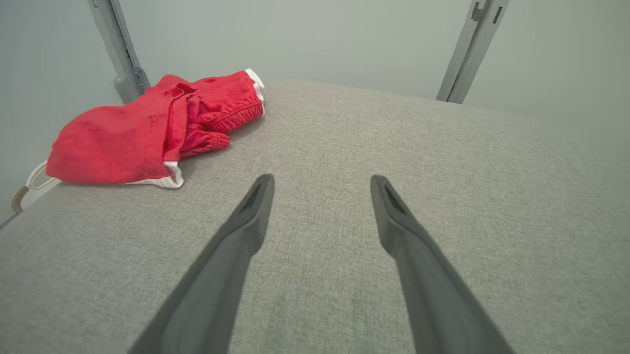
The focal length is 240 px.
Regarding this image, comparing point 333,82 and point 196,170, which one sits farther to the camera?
point 333,82

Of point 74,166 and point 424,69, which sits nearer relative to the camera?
point 74,166

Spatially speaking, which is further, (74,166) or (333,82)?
(333,82)

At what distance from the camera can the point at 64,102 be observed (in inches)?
21.70

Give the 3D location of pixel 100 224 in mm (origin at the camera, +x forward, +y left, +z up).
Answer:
(186, 177, -48)

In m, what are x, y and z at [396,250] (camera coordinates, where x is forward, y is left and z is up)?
(0.078, -0.026, -0.028)

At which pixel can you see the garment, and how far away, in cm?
(147,130), 21.3 cm

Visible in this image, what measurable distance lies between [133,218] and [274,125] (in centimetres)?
17.5

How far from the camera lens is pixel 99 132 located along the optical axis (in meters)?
0.22

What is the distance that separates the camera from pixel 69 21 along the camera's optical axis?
530 mm

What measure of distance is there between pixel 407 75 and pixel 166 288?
0.70m

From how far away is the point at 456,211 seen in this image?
0.21m

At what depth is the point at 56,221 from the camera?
0.19 meters

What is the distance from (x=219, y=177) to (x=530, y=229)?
0.28 meters

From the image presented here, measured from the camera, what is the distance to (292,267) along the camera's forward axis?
16.8 centimetres

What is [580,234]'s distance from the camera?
0.20 metres

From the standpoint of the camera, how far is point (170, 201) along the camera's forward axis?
205mm

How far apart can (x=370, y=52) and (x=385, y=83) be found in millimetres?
97
